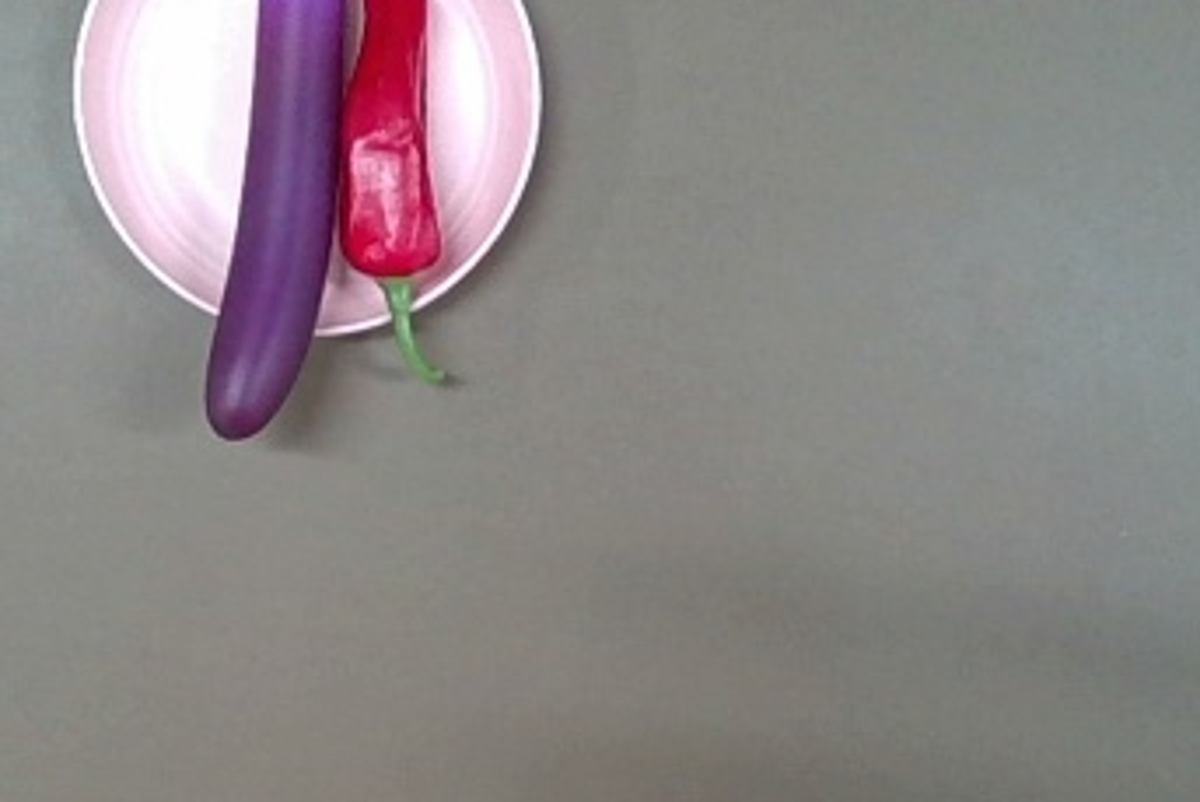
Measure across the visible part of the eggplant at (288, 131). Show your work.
Actual span ≈ 3.7 cm
Edges: (248, 126), (338, 137)
Span in the image = √((338 - 248)² + (137 - 126)²) = 91 px
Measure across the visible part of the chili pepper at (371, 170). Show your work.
Actual span ≈ 3.7 cm
Edges: (339, 171), (430, 169)
Span in the image = √((430 - 339)² + (171 - 169)²) = 91 px
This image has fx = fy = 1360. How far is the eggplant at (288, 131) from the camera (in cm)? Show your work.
Depth = focal length × actual span / span in the image = 1360 × 3.7 / 91 = 55.3 cm
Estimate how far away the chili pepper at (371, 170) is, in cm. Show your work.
Depth = focal length × actual span / span in the image = 1360 × 3.7 / 91 = 55.3 cm
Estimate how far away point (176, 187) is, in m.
0.60
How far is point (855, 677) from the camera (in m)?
0.65
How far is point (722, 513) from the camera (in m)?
0.63
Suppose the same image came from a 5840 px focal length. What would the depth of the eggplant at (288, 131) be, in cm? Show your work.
Depth = focal length × actual span / span in the image = 5840 × 3.7 / 91 = 237.5 cm
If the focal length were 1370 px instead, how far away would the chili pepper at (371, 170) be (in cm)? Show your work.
Depth = focal length × actual span / span in the image = 1370 × 3.7 / 91 = 55.7 cm
